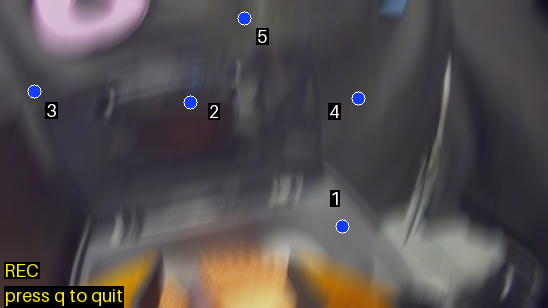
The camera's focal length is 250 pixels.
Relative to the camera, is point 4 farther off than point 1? Yes
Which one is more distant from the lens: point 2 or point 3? Point 3
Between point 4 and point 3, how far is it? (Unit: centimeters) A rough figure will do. 78 centimeters
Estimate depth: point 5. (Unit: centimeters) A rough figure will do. 42 centimeters
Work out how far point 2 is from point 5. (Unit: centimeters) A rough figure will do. 28 centimeters
